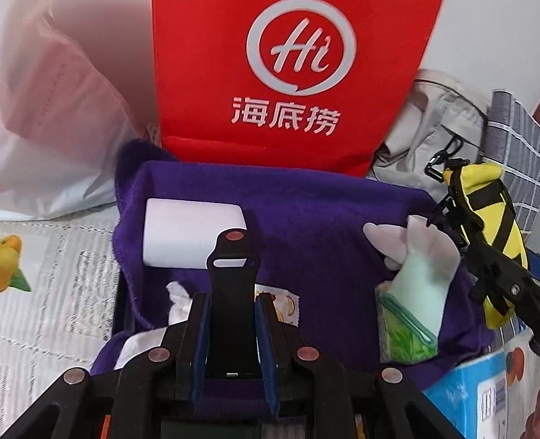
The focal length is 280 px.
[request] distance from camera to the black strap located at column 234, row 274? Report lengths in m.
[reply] Maybe 0.125 m.
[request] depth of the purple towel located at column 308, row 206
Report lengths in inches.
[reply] The purple towel located at column 308, row 206 sits about 11.4 in away.
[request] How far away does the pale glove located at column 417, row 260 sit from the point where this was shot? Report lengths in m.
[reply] About 0.230 m from the camera.
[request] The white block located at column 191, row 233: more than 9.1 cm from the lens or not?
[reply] Yes
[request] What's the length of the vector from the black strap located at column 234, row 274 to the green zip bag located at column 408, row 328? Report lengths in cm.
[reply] Looks like 18.0 cm.
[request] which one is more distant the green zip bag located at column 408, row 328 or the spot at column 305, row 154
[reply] the spot at column 305, row 154
